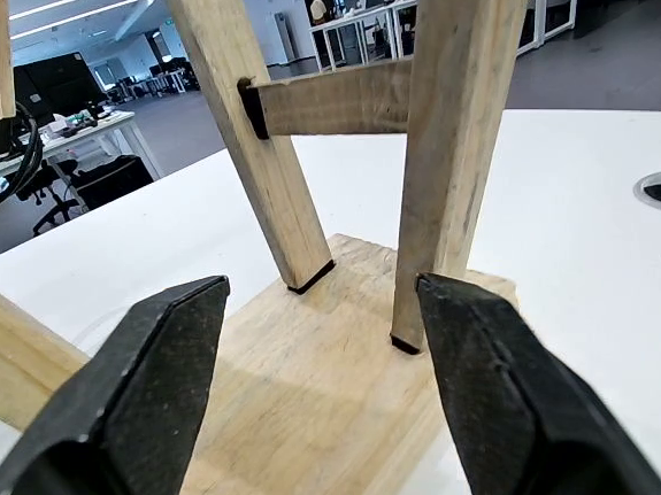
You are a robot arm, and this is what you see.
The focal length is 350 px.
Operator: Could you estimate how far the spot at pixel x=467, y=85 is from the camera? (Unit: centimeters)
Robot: about 10.0 cm
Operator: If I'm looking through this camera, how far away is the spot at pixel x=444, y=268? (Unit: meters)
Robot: about 0.135 m
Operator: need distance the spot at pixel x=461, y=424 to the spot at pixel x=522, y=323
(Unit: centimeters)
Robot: about 2.5 cm
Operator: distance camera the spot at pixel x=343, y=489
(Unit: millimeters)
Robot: about 138 mm
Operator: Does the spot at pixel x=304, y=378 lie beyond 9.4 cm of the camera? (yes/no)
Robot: yes
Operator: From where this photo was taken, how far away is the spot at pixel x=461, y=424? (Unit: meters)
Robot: about 0.072 m
